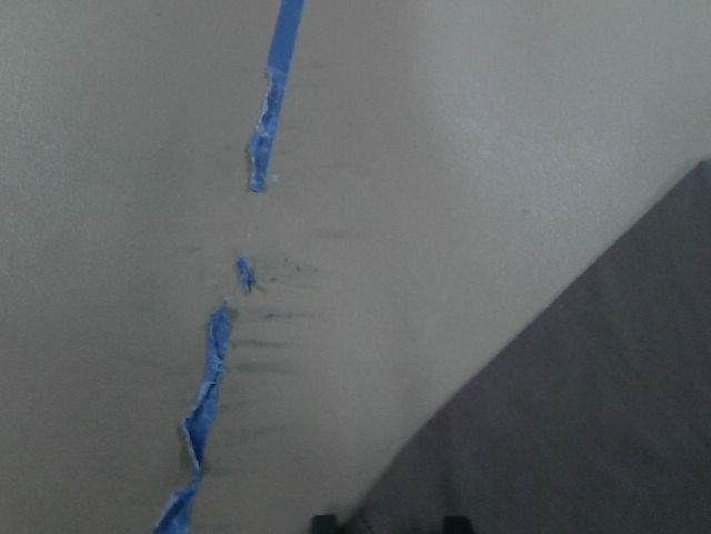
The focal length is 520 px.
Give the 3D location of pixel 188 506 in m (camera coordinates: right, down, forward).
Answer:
(-0.050, 0.071, 0.155)

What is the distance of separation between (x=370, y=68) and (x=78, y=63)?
122mm

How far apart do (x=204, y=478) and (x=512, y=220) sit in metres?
0.14

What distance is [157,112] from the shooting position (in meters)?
0.21

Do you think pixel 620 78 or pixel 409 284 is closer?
pixel 409 284

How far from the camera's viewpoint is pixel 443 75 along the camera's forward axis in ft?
0.74

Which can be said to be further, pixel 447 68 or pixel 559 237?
pixel 447 68

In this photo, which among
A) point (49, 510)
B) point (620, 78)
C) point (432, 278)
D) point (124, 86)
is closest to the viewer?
point (49, 510)

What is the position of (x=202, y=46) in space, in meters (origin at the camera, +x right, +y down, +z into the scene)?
(-0.066, -0.096, 0.221)

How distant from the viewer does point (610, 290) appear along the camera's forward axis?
0.19 m

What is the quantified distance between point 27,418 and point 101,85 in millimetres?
131

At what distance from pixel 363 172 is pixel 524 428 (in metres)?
0.11

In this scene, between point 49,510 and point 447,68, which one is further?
point 447,68

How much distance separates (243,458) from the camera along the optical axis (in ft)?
0.53

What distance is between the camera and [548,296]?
0.621 ft

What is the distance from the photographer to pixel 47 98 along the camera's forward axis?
0.21 meters

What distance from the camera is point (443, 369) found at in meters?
0.18

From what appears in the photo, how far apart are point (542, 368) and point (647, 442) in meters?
0.04

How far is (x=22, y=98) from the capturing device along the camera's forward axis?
20.5 cm

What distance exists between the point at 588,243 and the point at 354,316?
9.5cm

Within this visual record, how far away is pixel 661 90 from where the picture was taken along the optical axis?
0.758ft

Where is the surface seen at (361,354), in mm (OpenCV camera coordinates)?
(2, 29, 176)

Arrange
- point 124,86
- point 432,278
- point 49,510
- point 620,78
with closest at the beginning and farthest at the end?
1. point 49,510
2. point 432,278
3. point 124,86
4. point 620,78
